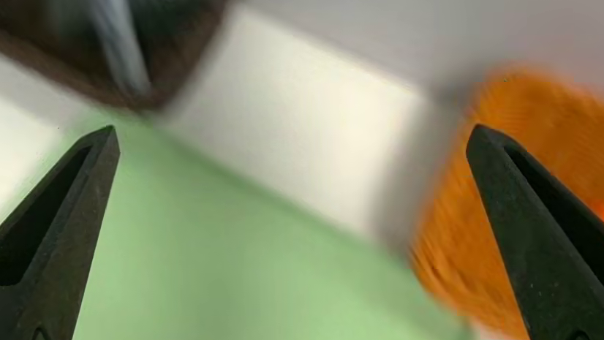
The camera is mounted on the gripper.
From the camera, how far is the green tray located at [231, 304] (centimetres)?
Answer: Somewhere near 37.9 cm.
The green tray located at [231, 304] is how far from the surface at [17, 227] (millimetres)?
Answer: Approximately 315 mm.
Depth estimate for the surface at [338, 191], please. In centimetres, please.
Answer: Somewhere near 42.8 cm.
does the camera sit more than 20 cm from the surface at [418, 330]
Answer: Yes.
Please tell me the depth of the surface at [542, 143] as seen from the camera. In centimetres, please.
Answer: I'd say 41.9 cm.
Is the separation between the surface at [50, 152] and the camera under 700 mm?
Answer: Yes.
